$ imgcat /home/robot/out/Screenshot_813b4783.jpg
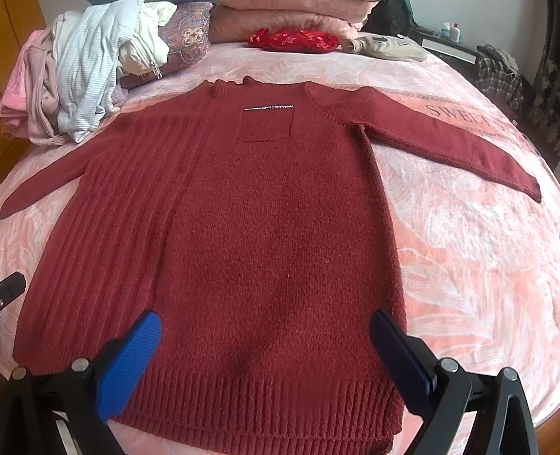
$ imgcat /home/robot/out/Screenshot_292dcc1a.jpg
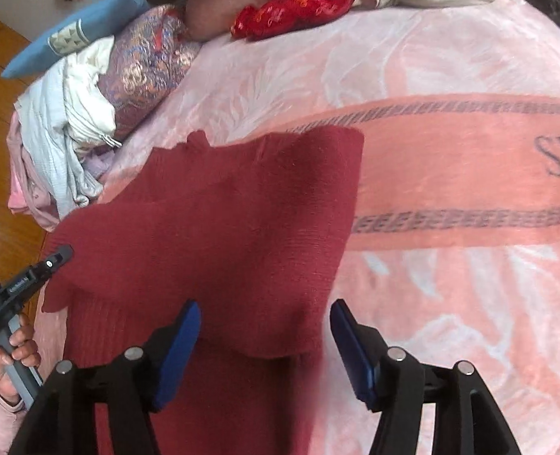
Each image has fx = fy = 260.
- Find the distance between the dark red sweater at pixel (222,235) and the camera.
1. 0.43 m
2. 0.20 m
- 2
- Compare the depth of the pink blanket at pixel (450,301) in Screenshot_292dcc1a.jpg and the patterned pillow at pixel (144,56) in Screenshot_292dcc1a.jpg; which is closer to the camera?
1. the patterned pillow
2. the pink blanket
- 2
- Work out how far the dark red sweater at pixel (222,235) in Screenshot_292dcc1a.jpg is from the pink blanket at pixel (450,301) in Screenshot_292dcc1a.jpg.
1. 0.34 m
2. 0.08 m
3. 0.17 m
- 3
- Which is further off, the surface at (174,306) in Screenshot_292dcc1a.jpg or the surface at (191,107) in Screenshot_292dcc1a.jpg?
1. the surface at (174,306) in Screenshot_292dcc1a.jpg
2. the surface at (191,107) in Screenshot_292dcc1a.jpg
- 2
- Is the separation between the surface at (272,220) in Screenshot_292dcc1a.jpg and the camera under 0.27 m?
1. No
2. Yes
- 2
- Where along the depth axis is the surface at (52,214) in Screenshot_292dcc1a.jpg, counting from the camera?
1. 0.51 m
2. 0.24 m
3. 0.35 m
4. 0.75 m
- 1
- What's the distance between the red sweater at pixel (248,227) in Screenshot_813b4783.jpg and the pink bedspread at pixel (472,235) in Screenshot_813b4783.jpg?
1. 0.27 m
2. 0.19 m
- 1
